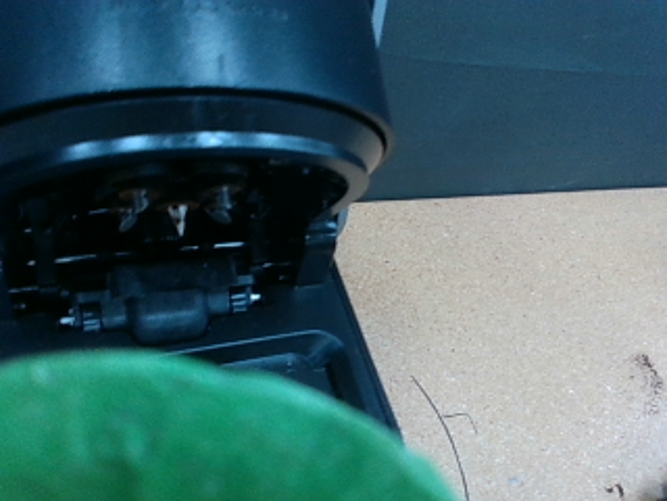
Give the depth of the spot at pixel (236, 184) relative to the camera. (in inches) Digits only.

5.9

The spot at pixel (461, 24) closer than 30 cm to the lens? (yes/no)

no

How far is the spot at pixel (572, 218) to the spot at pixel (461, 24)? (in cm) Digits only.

31.3

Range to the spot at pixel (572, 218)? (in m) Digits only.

0.705

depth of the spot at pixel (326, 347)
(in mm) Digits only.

206

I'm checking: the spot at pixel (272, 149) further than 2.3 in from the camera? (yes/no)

yes

